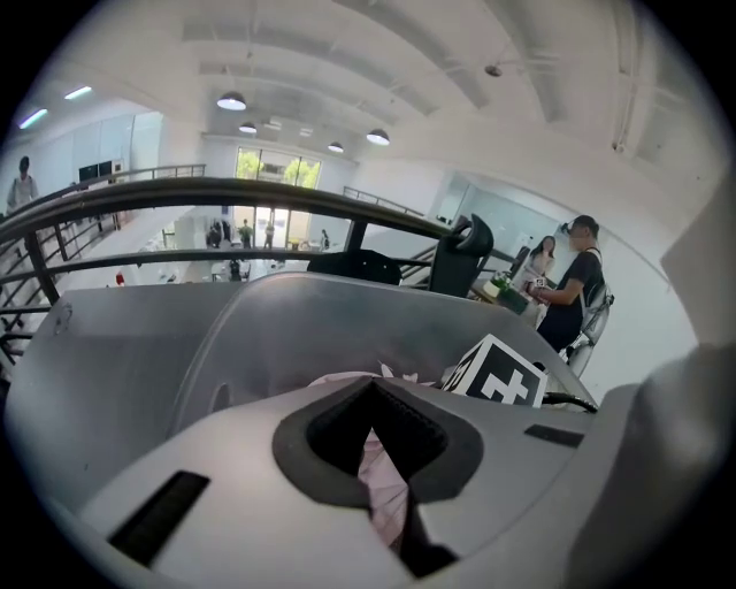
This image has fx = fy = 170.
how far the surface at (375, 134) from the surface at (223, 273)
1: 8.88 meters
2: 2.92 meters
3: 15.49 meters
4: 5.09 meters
4
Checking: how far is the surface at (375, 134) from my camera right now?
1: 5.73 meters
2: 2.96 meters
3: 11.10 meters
2
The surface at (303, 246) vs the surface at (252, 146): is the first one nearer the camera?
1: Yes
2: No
2
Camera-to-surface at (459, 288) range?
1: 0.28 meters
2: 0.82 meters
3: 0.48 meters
2
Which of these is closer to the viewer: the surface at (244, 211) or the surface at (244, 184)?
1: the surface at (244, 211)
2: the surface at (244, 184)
2
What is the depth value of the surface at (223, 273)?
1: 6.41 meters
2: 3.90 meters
2
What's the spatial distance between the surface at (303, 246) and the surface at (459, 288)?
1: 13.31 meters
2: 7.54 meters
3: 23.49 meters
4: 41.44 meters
2
